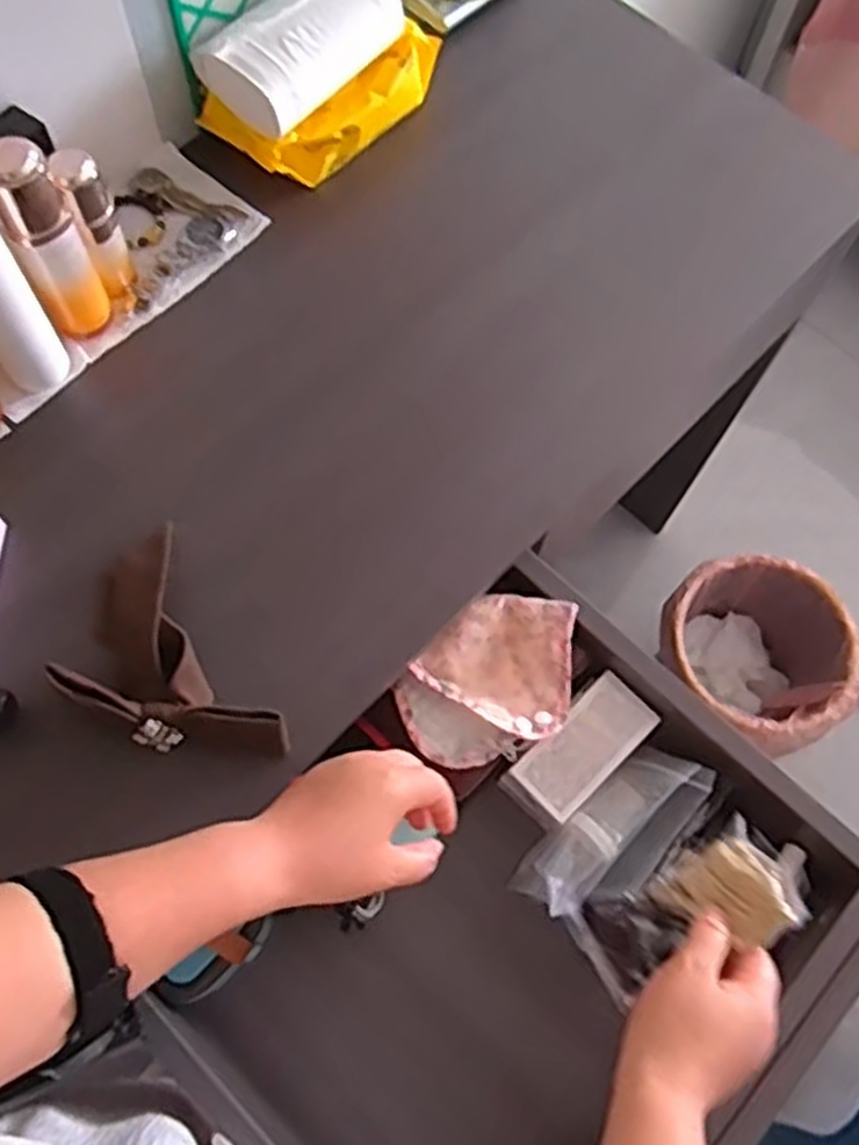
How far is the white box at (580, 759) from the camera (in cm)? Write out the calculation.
Edge pixels: (635, 693), (523, 809)
Physical size ≈ 12.0 cm
Size in pixels = √((635 - 523)² + (809 - 693)²) = 161 px
Focal length ≈ 910 px
Distance = focal length × physical size / size in pixels = 910 × 12.0 / 161 = 67.8 cm
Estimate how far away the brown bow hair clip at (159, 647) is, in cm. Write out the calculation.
Edge pixels: (151, 534), (282, 756)
Physical size ≈ 17.1 cm
Size in pixels = √((282 - 151)² + (756 - 534)²) = 258 px
Distance = focal length × physical size / size in pixels = 910 × 17.1 / 258 = 60.3 cm
